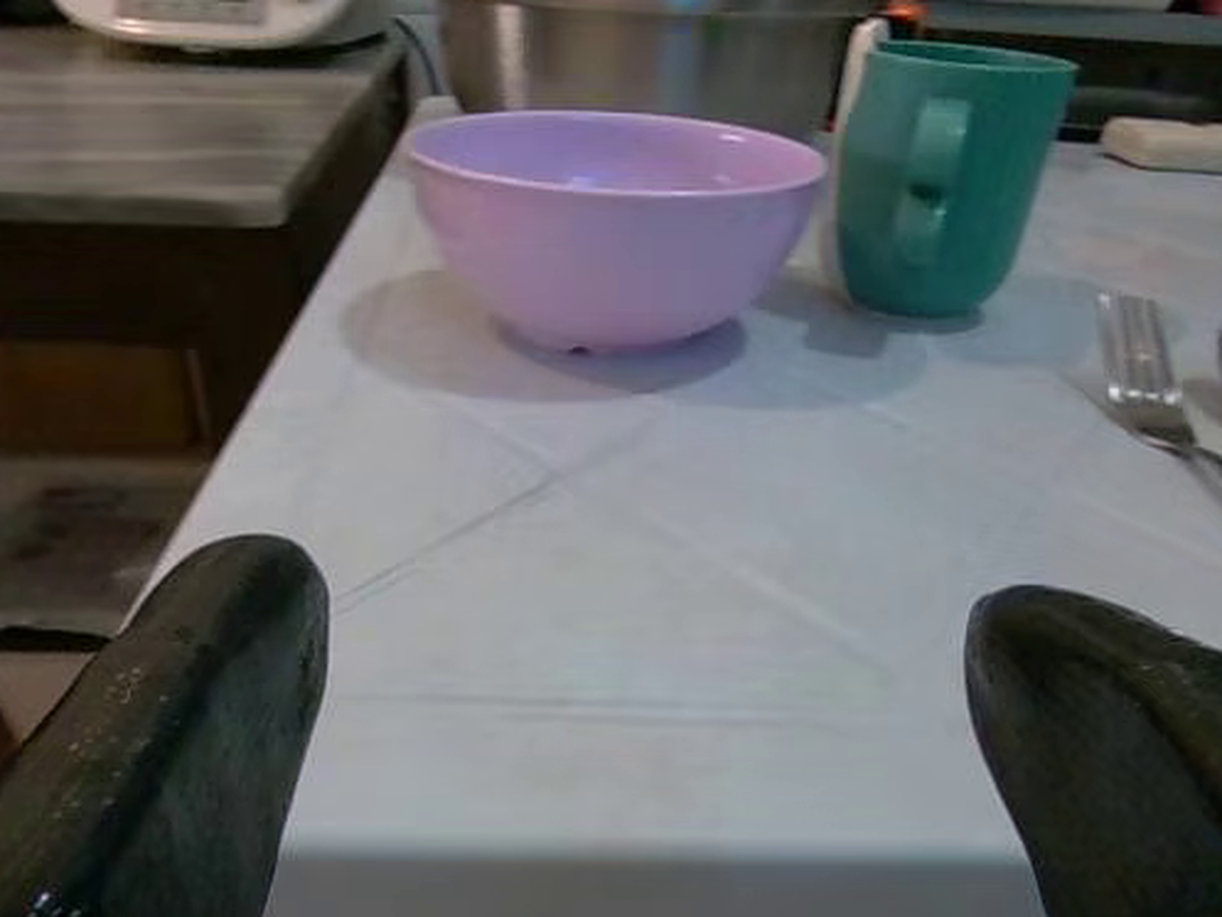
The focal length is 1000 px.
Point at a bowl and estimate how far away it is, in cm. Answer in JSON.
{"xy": [608, 232], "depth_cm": 28.6}
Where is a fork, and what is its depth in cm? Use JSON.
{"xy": [1144, 392], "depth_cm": 31.6}
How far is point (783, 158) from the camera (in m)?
0.352
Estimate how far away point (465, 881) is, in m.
0.168
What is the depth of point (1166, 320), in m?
0.400
